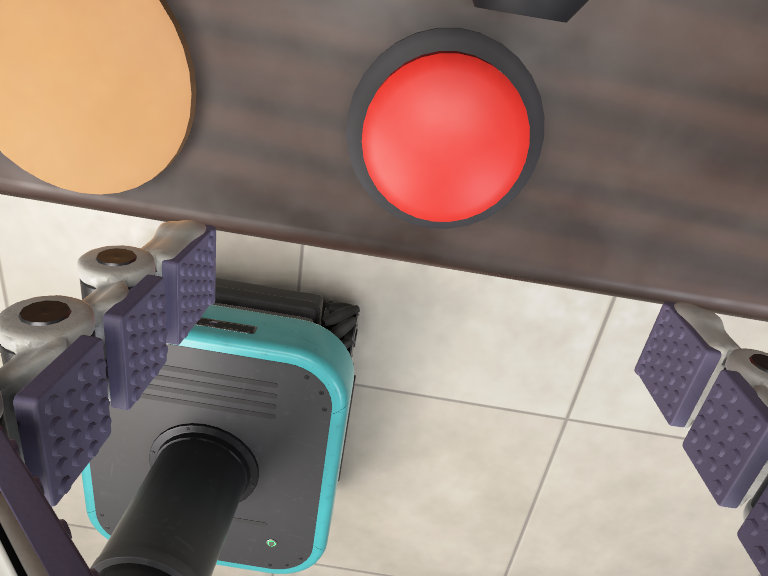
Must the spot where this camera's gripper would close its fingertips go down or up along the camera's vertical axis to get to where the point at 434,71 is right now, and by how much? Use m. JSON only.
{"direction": "up", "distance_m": 0.073}

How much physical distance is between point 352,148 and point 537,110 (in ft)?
0.222

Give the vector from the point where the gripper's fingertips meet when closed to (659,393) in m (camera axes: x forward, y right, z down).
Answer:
(-0.009, 0.056, 0.023)

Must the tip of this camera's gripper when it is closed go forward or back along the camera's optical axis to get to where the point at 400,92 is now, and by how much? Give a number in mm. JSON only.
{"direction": "forward", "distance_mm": 35}

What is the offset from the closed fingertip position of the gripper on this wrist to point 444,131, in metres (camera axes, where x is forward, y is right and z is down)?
(0.040, 0.007, -0.056)

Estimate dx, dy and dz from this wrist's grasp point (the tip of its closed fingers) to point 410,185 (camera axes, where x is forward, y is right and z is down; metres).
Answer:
(0.049, -0.004, -0.039)

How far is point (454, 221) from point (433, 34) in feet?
0.221

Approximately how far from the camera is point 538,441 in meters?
1.232

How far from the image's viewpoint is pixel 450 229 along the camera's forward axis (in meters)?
0.225

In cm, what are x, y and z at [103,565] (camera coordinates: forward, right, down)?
(75.7, -38.0, 37.6)

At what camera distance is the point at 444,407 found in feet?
3.958

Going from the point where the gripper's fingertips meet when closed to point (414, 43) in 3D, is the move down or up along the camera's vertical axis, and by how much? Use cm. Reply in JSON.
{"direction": "up", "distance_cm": 8.6}

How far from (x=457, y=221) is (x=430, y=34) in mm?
68

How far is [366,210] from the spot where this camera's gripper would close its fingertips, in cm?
8.4

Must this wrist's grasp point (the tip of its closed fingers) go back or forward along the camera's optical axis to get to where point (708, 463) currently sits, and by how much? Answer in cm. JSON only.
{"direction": "back", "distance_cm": 3.3}

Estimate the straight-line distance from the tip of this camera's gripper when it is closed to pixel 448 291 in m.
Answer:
0.935

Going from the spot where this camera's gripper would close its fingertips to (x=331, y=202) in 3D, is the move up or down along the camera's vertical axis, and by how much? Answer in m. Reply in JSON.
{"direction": "up", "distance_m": 0.037}

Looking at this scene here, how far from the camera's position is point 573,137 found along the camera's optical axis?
20.5cm

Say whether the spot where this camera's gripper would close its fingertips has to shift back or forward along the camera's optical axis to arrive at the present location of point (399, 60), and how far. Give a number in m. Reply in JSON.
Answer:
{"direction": "forward", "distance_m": 0.043}

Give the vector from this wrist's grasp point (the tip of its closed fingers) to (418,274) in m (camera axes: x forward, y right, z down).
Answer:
(0.916, 0.053, -0.029)
